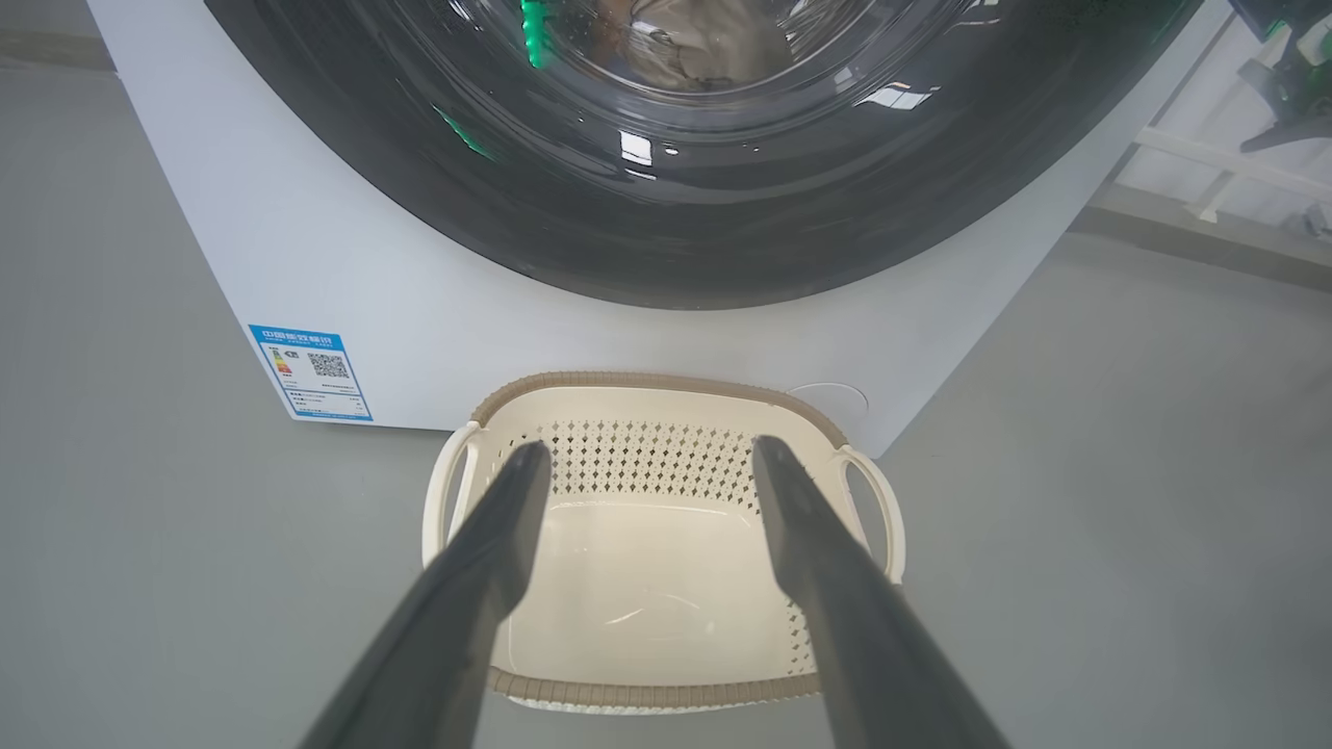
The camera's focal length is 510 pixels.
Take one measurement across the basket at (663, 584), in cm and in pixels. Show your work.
Actual span ≈ 22.4 cm
Opposite edges: (663, 377), (663, 712)
Apparent span = 712 − 377 = 335 px
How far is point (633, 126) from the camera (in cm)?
29.2
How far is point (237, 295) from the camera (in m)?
0.345
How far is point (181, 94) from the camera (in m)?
0.251
